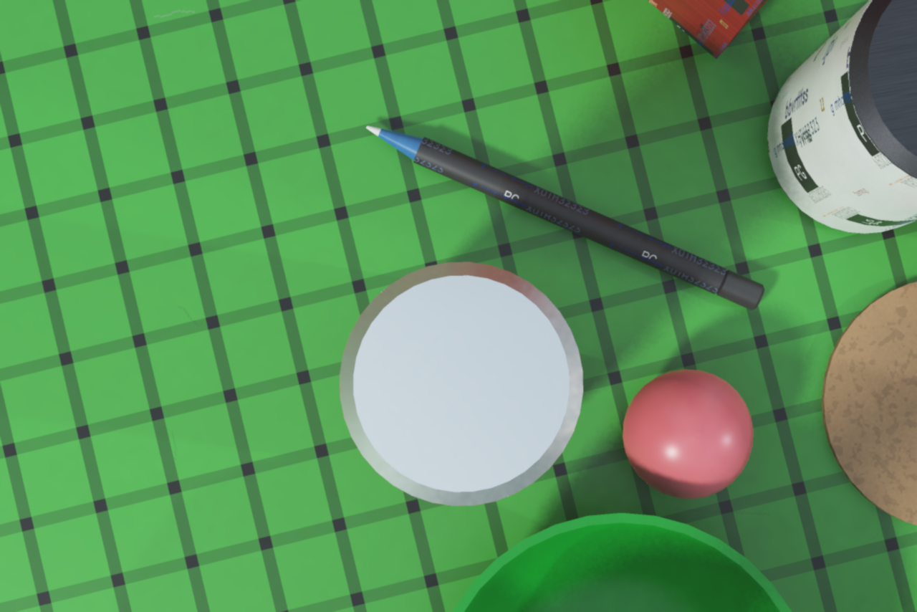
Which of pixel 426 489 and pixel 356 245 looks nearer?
pixel 426 489

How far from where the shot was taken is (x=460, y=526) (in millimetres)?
536

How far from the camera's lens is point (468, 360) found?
0.42 metres

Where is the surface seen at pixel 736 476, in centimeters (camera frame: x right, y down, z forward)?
(9.1, 5.6, 50.7)

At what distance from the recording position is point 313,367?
21.20 inches

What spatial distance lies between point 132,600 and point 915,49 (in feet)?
1.03

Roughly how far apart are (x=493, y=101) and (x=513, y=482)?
6.86 inches

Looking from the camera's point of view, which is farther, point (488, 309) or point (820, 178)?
point (820, 178)

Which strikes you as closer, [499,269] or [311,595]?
[499,269]

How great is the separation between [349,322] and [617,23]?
141 millimetres

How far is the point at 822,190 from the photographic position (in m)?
0.50

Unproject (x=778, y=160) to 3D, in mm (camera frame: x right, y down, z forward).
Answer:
(108, -49, 526)

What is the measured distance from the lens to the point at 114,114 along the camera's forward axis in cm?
54.3

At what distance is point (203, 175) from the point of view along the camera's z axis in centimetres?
54.2

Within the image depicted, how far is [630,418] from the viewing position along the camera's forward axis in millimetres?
510

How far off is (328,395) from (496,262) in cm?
7.4

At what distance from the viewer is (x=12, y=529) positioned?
536mm
